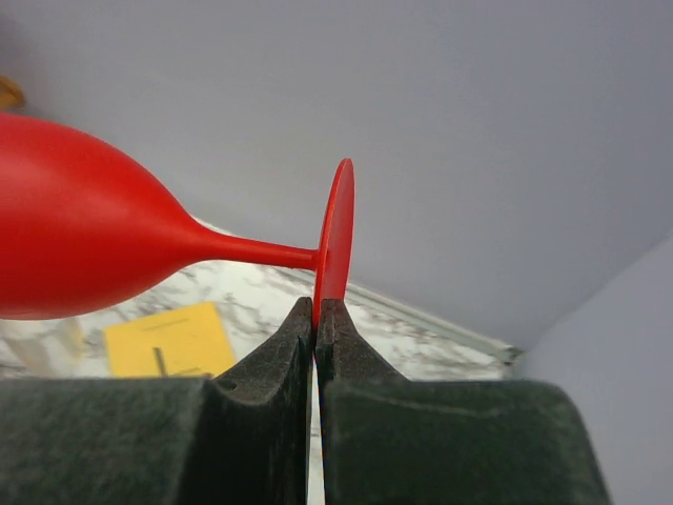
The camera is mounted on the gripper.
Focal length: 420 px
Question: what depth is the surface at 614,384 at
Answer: 19.8 in

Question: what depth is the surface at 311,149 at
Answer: 22.4 in

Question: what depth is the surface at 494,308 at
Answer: 26.8 in

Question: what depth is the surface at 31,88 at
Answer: 25.1 in

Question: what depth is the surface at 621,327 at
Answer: 20.7 in

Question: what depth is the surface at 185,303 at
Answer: 24.4 in

